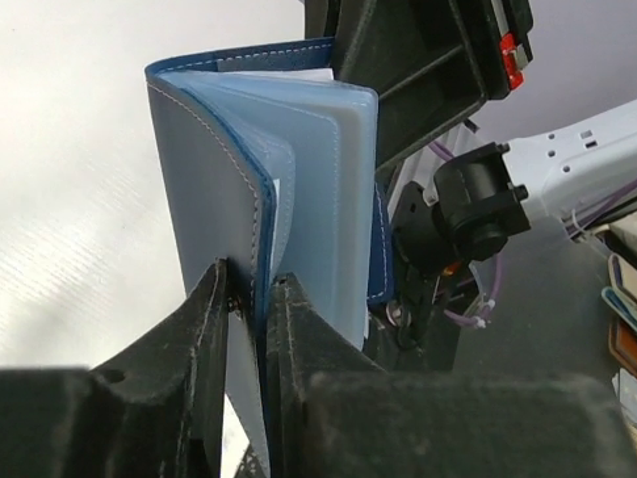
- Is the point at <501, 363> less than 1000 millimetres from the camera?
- Yes.
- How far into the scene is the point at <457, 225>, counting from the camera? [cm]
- It's 46.6 centimetres away.
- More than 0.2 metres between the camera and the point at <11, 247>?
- Yes.
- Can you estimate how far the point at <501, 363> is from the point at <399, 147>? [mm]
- About 449 millimetres.
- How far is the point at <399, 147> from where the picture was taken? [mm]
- Depth: 193 millimetres.
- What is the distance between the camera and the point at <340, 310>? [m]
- 0.149 metres or so.
